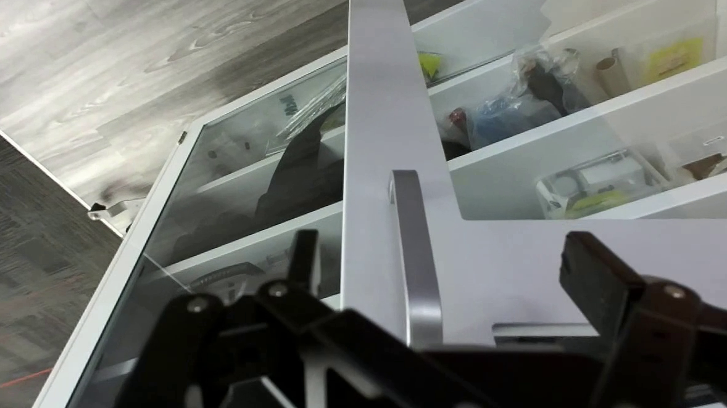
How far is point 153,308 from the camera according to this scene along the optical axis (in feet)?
2.79

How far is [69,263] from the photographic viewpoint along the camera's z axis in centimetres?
188.6

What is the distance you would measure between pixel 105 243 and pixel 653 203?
189.6 centimetres

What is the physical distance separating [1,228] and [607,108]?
82.13 inches

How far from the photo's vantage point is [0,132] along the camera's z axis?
146.9 centimetres

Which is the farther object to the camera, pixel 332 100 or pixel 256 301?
pixel 332 100

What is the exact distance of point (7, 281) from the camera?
6.444ft

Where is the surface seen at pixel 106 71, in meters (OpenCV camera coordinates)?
(-0.768, -0.398, 1.341)

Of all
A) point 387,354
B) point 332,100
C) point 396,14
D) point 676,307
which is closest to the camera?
point 387,354

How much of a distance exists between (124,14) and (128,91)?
24.2 cm

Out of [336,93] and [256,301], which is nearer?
[256,301]

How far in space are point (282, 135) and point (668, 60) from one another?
914 millimetres

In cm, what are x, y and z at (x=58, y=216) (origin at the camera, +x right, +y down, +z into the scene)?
(-116.3, 4.6, 171.1)

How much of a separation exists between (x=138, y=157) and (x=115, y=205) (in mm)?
245

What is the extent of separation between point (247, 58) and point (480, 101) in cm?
73.7

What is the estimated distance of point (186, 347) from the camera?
92 mm

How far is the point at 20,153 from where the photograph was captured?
4.987 feet

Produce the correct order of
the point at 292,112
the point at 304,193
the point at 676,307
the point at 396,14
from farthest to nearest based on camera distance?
the point at 292,112 > the point at 304,193 > the point at 396,14 > the point at 676,307

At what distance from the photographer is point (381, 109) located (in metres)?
0.33

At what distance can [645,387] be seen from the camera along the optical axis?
0.08m

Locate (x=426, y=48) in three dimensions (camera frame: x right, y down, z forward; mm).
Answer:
(160, -398, 1161)

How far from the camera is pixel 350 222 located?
24.2 centimetres

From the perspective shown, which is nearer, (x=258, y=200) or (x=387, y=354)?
(x=387, y=354)
